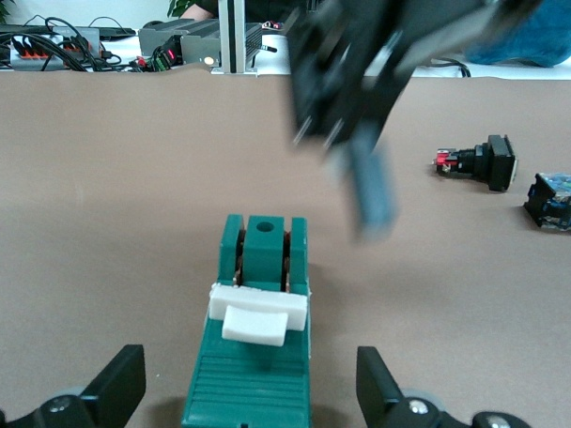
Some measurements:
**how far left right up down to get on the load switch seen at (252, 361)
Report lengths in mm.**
Right 2 mm and up 15 mm.

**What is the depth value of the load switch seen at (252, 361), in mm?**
135 mm.

